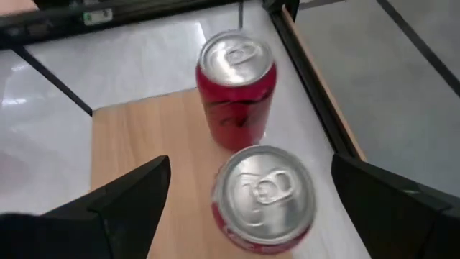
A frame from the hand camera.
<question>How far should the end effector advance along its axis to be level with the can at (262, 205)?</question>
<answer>Around 10 millimeters.</answer>
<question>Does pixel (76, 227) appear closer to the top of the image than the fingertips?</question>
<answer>No.</answer>
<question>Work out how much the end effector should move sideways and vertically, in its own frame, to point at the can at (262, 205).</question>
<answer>Right: 8 millimeters and down: 29 millimeters.</answer>
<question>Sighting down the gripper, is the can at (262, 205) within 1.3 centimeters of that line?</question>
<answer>No.</answer>
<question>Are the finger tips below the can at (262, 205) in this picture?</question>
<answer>No.</answer>
